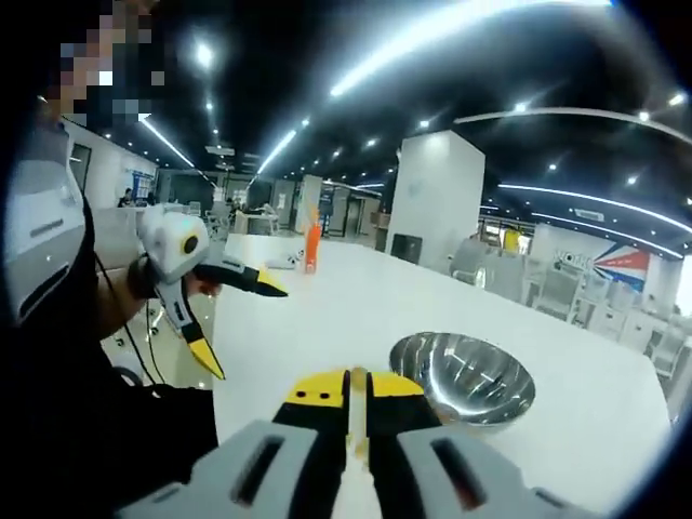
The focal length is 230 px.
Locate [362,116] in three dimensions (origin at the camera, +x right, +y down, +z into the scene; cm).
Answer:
(10.9, -240.0, 326.7)

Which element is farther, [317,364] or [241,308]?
[241,308]

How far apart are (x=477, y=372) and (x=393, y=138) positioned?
440.6cm

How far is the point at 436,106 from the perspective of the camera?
2.530m

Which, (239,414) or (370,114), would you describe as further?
(370,114)

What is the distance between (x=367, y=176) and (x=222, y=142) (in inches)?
160.20

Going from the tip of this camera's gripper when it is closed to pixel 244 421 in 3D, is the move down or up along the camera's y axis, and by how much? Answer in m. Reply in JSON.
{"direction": "down", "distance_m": 0.132}

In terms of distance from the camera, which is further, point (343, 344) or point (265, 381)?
point (343, 344)

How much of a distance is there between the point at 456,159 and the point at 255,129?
4.114 meters

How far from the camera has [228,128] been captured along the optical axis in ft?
12.933

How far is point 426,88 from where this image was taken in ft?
7.195

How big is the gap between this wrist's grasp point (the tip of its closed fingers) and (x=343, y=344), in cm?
32.0

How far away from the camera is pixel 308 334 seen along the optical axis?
438 millimetres

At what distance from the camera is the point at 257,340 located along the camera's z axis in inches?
14.72

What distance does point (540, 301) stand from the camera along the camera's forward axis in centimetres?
166.5

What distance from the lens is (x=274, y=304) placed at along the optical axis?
21.39 inches

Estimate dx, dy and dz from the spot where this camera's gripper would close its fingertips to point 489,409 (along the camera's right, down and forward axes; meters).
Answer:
(0.156, 0.132, 0.078)

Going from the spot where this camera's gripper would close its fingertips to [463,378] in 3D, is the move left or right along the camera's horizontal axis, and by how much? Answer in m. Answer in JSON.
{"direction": "right", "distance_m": 0.143}

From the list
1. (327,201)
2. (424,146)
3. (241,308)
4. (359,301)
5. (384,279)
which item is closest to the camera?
(241,308)

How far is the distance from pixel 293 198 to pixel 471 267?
5.262 m

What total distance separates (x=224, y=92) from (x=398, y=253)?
391.8cm

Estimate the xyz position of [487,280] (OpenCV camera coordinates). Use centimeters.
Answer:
(133.3, 20.8, 205.3)

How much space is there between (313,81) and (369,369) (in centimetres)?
343.8

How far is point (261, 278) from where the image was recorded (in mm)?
297

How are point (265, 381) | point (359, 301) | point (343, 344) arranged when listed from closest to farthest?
point (265, 381), point (343, 344), point (359, 301)

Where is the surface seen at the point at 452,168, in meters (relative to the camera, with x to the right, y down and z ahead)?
(1.382, -1.322, 2.887)

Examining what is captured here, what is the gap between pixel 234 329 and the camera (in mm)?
386
